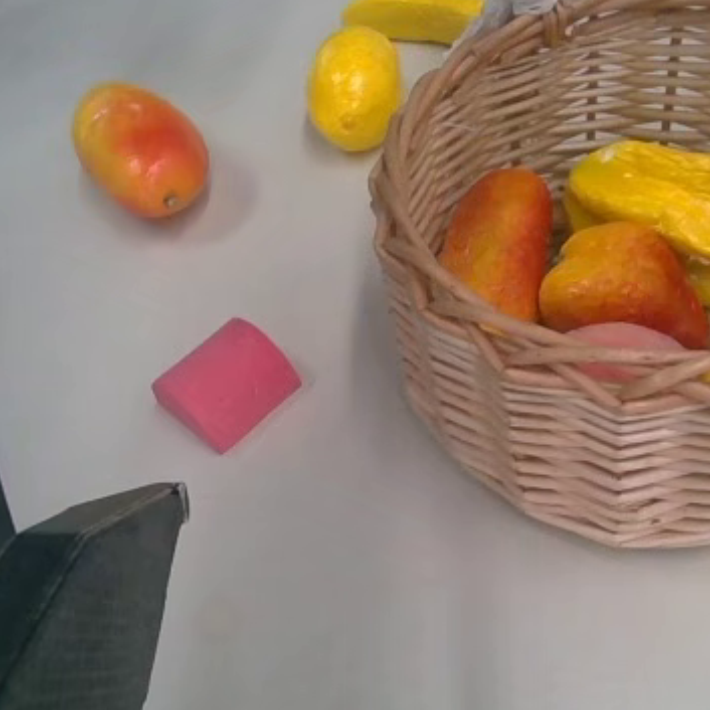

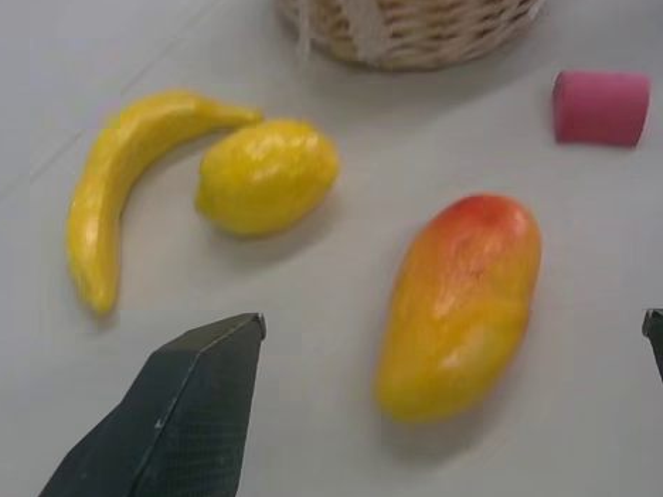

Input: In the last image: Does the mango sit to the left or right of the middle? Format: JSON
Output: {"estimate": "right"}
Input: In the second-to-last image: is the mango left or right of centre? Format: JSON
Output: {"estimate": "left"}
